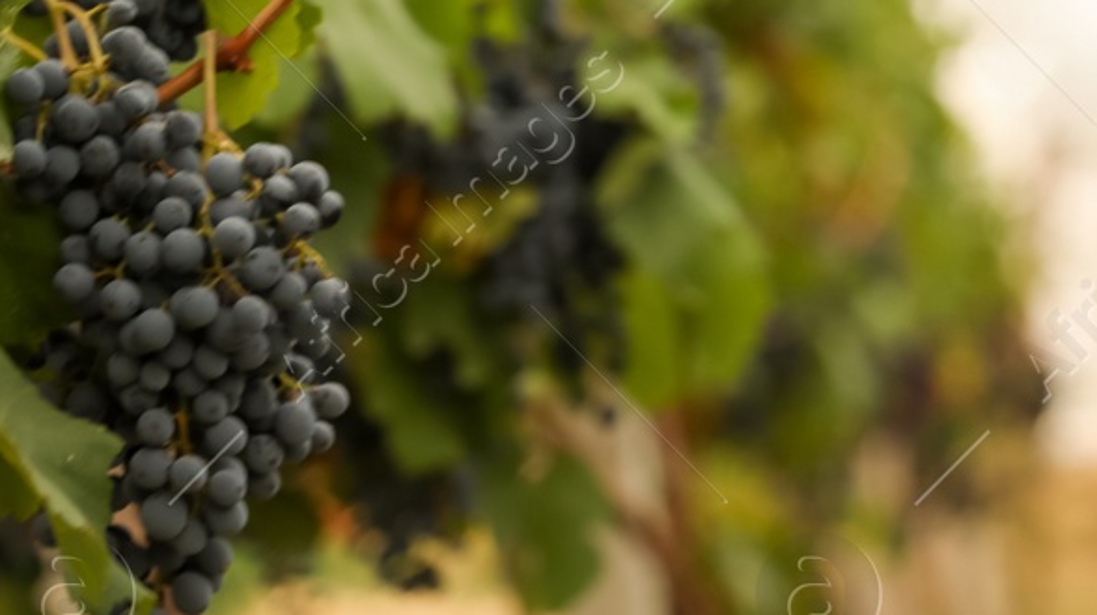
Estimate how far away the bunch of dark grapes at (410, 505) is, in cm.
143.5
